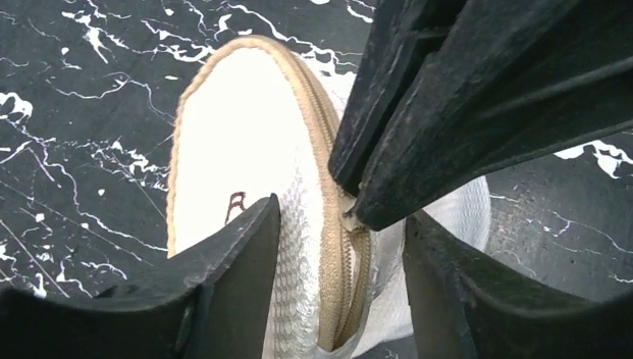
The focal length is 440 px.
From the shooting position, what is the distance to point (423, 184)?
9.2cm

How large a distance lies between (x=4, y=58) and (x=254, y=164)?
32.8cm

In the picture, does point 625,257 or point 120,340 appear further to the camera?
point 625,257

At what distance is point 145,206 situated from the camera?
0.336 metres

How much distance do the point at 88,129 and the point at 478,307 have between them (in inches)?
13.97

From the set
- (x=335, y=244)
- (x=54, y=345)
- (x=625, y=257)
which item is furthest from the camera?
(x=625, y=257)

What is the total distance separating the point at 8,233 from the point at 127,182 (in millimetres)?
95

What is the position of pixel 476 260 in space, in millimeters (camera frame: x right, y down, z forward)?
(34, 17, 91)

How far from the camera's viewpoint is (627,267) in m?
0.297

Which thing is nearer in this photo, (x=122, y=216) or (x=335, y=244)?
(x=335, y=244)

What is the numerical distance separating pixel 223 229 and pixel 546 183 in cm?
27.6

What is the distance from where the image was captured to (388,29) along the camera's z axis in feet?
0.268

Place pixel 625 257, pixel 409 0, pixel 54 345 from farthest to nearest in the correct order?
1. pixel 625 257
2. pixel 409 0
3. pixel 54 345

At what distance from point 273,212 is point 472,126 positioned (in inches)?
2.86

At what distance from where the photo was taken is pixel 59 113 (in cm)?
35.6

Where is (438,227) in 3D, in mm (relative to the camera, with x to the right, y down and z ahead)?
(32, 13, 114)

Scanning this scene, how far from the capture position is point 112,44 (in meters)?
0.364

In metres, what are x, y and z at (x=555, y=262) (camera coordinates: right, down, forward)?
(0.168, 0.059, 0.302)

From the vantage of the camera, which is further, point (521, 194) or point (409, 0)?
point (521, 194)

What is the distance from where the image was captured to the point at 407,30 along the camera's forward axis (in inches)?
3.08

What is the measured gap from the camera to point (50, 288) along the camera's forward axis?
13.03 inches

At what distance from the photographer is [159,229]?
0.332 meters

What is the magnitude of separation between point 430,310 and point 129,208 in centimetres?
29.1
